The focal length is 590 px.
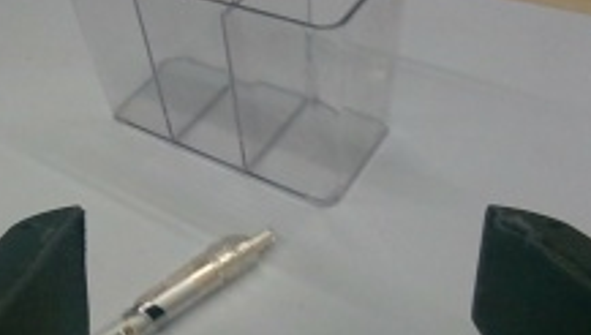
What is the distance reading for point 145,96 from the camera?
10.45 inches

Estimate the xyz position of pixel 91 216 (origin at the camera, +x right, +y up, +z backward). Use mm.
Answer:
(-91, -22, -253)

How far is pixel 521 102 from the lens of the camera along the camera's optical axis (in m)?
0.292

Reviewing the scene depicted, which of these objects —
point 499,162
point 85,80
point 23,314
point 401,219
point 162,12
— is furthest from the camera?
point 85,80

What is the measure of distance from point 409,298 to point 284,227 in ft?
0.190

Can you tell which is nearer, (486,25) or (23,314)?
(23,314)

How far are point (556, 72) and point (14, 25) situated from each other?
0.315m

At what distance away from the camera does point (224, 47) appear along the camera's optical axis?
0.215m

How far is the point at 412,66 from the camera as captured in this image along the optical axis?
12.41 inches

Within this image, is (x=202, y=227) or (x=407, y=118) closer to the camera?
(x=202, y=227)

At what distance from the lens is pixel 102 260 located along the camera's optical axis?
23.7 centimetres

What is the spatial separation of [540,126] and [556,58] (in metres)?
0.052

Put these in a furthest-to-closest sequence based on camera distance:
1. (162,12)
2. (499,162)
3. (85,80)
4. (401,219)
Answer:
1. (85,80)
2. (499,162)
3. (401,219)
4. (162,12)

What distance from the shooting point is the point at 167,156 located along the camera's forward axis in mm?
278

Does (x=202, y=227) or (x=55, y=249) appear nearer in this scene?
(x=55, y=249)

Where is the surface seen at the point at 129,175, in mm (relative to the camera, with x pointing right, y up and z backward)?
(-78, -4, -269)

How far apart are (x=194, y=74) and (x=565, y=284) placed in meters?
0.179

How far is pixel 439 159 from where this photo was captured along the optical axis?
0.881 ft

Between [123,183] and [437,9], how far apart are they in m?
0.202

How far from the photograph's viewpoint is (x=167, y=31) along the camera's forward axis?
225 mm

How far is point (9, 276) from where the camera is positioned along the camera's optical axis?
0.230 feet

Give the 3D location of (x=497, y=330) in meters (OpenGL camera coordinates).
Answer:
(0.031, -0.026, -0.095)

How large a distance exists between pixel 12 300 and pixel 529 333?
0.233 feet
